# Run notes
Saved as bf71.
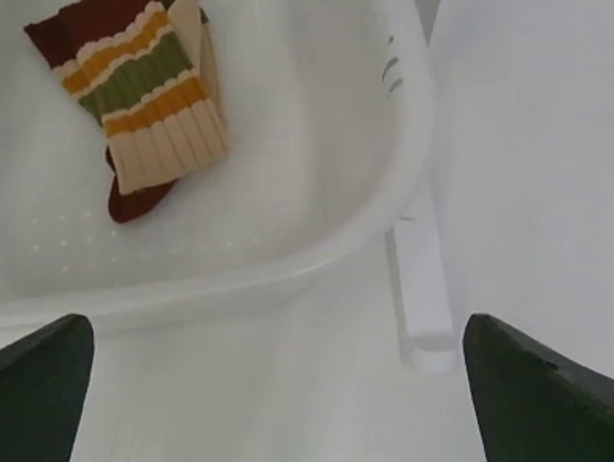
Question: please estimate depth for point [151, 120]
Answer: About 39.1 centimeters

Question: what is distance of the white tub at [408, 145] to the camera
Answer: About 27.4 centimeters

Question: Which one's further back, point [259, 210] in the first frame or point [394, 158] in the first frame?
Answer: Point [259, 210] in the first frame

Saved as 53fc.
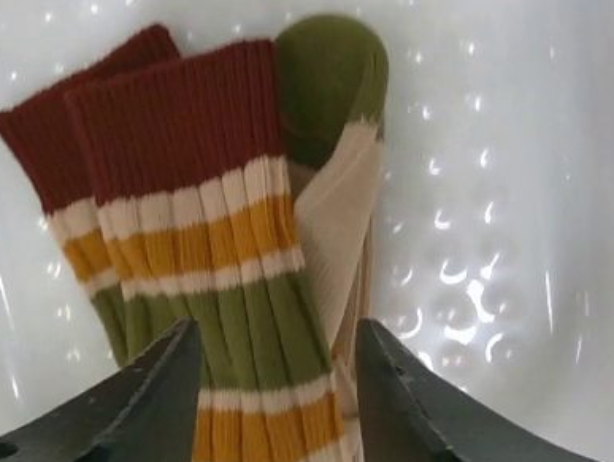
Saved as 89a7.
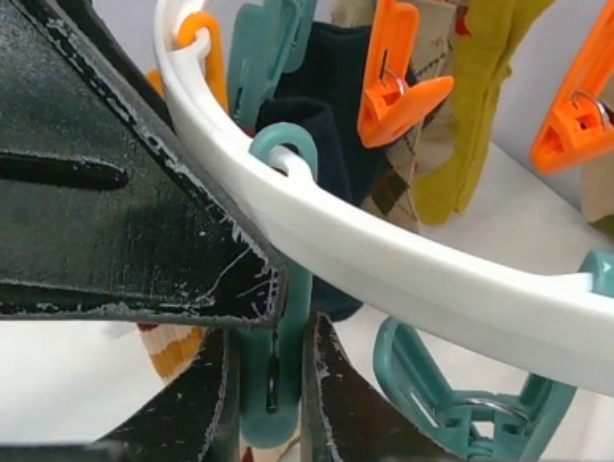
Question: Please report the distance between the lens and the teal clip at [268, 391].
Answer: About 12.7 centimeters

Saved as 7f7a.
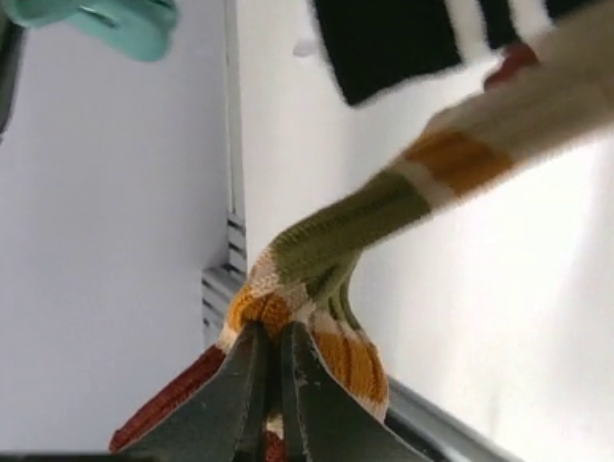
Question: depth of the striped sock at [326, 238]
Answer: About 14.3 centimeters

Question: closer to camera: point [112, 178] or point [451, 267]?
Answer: Point [451, 267]

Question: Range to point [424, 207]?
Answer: About 13.6 centimeters

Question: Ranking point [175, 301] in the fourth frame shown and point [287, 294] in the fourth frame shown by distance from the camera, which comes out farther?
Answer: Point [175, 301] in the fourth frame shown

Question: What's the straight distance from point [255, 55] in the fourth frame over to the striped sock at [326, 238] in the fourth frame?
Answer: About 49.8 centimeters

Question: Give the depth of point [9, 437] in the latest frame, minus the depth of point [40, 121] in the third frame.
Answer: 62.9 centimeters

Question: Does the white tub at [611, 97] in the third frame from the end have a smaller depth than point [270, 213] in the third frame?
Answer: Nope

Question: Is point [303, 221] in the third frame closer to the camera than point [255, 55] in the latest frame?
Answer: Yep

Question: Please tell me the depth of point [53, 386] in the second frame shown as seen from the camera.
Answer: About 23.3 centimeters

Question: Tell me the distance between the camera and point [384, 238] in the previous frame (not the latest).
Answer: About 10.0 centimeters

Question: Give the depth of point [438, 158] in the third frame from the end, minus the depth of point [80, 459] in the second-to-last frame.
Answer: 17.3 centimeters

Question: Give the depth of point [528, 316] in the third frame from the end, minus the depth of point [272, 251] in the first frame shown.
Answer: -19.3 centimeters

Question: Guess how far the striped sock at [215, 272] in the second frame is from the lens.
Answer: About 19.0 centimeters

